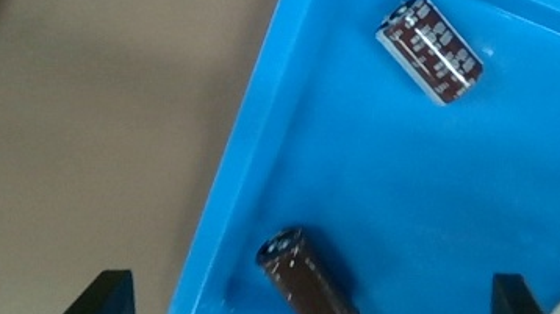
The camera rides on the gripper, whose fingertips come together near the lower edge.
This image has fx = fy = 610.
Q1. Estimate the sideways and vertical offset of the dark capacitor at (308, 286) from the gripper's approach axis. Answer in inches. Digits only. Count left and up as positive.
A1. [0.5, -2.3]

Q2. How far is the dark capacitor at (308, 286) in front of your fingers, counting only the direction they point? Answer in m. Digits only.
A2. 0.144

